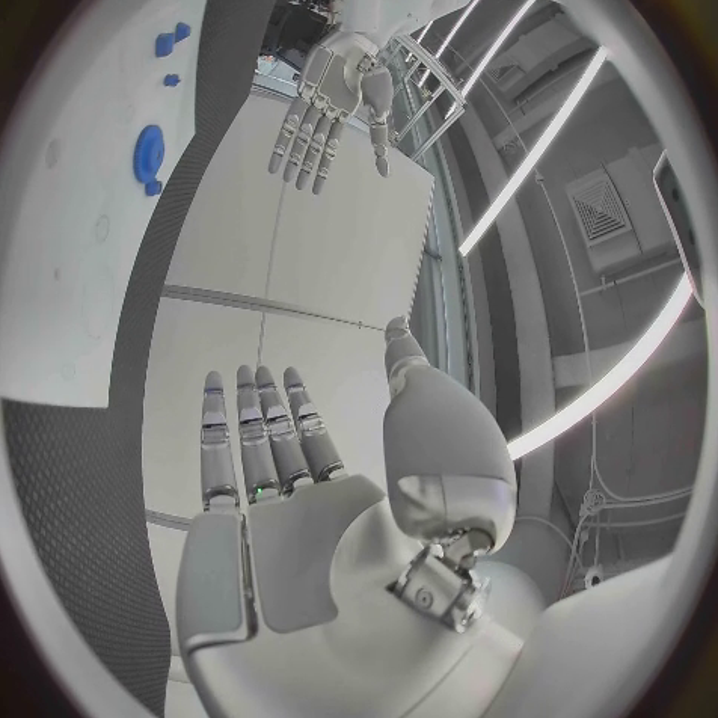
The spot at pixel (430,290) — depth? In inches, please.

Approximately 81.0 inches.

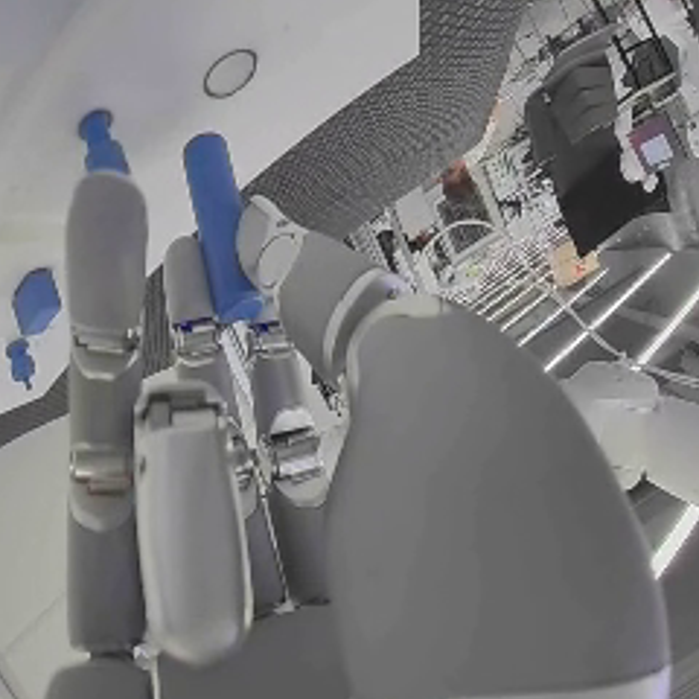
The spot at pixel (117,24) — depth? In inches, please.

Approximately 3.2 inches.

